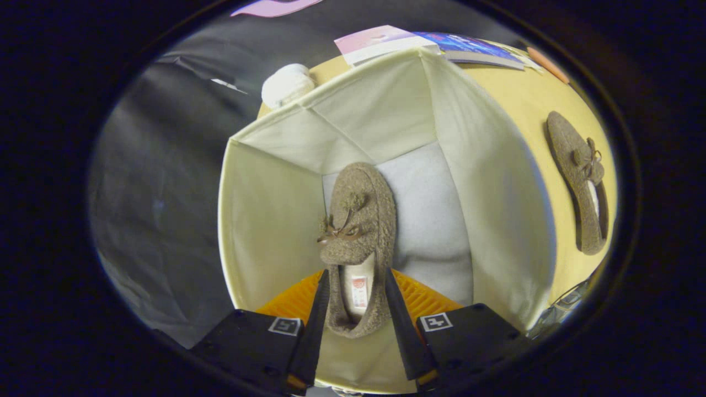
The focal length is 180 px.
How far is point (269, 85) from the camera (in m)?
0.293
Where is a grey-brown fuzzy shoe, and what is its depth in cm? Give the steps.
Position in the image: (359, 226)
Opposite edges: (322, 247), (392, 252)
Apparent size = √((392 - 322)² + (252 - 247)²) = 70 px
Physical size ≈ 6.9 cm
Distance from the camera = focal length · physical size / apparent size = 180 · 6.9 / 70 = 17.7 cm
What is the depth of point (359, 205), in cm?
19.0
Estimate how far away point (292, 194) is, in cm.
20.3
